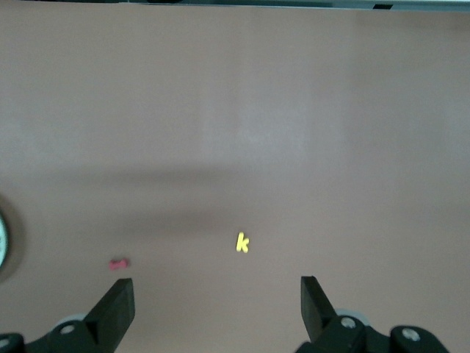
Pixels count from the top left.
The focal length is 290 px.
Input: Relative to my gripper, is the red letter seen at <119, 262> on the left or the right?
Output: left
Input: Within 5 centimeters, is the end effector aimed at the yellow letter seen at <242, 243>?
Output: Nope.
Input: After a 85 centimeters push forward along its pointing axis, is the end effector still shy of the red letter seen at <119, 262>?
Output: Nope.
